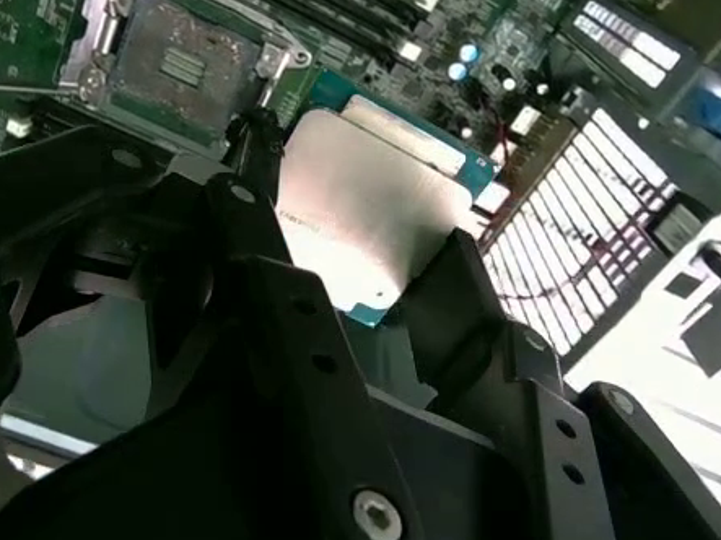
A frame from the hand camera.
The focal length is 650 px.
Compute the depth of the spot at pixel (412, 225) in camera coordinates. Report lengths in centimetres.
Looks like 15.2 cm.

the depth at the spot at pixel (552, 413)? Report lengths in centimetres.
10.1 cm from the camera.

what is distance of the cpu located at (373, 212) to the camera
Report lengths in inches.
Around 5.9 in.

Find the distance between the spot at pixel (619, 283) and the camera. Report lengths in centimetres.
Approximately 20.7 cm.

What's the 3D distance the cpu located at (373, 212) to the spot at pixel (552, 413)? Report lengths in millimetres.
It comes to 65 mm.

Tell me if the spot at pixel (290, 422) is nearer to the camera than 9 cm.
Yes

